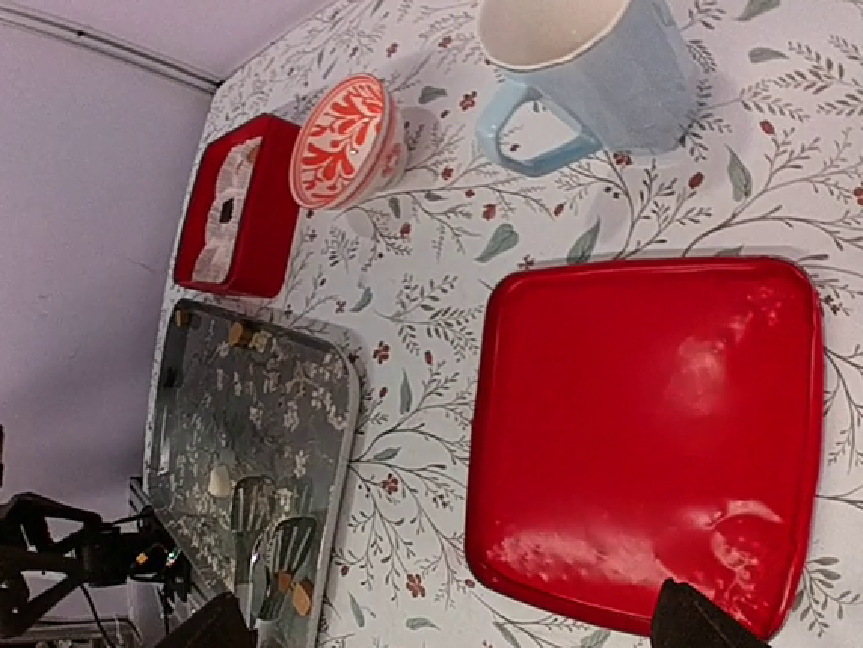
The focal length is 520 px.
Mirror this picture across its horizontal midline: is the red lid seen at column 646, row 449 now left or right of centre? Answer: Right
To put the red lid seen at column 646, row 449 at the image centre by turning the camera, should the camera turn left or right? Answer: Right
